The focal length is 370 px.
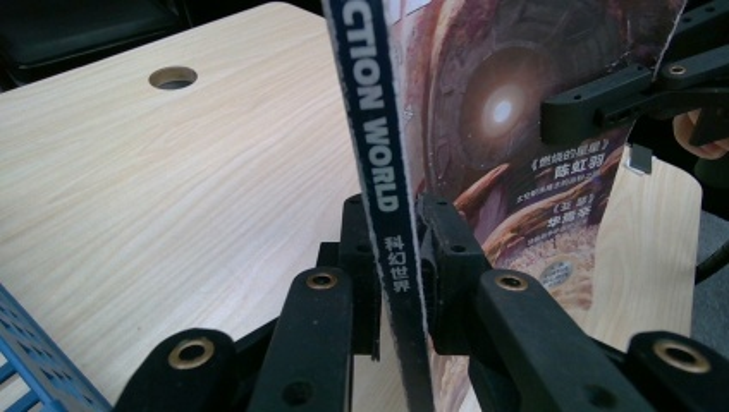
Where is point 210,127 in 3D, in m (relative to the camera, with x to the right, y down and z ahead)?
(-0.149, -0.076, 0.360)

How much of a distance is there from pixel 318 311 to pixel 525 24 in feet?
0.41

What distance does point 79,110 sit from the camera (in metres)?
0.36

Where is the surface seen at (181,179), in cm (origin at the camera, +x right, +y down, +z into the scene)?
(-15.3, -2.3, 31.1)

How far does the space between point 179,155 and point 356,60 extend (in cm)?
32.9

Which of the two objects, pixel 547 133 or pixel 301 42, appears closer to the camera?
pixel 547 133

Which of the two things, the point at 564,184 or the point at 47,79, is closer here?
the point at 564,184

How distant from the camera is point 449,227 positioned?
89 mm

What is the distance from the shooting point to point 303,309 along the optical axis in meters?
0.07

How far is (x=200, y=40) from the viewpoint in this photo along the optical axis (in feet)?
1.55

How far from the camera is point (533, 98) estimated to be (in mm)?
150

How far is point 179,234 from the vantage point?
27.5 cm

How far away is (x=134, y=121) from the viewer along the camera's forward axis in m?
0.35

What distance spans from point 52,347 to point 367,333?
21.7 centimetres

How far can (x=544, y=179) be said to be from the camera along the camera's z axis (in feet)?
0.57

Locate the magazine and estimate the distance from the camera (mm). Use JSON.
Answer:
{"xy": [482, 112], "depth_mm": 140}

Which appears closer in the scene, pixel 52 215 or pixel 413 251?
pixel 413 251

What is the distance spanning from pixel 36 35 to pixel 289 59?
78.4 centimetres
